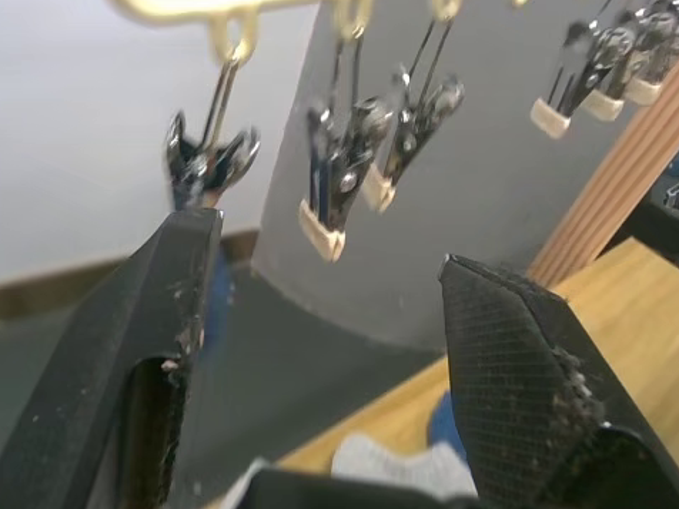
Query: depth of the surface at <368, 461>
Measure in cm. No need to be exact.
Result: 33
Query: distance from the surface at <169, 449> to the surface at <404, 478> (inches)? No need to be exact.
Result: 11
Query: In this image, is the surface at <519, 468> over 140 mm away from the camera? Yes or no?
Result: No
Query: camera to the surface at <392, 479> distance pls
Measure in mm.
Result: 320
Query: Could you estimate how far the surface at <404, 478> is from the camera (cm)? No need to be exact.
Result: 32
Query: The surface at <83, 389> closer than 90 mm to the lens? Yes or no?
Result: Yes
